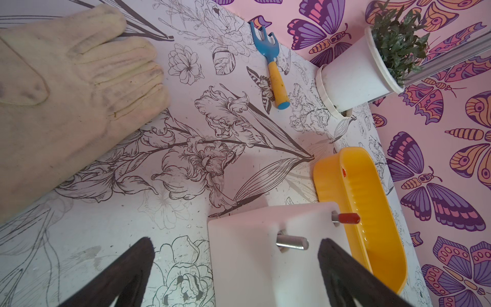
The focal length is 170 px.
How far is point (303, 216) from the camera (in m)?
0.150
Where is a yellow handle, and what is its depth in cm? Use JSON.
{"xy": [282, 99], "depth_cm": 34.0}
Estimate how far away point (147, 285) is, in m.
0.166
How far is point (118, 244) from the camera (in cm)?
16.2
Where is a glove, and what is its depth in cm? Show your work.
Location: (82, 91)
Edge pixels: (50, 20), (86, 165)
Size in the image = sqrt((86 - 50)**2 + (165 - 20)**2) = 149 px
True size ~ 14.5 cm
Distance from the camera = focal length * true size / size in the image = 170 * 14.5 / 149 = 16.5 cm
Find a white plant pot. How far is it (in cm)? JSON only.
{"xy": [357, 79], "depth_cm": 41.1}
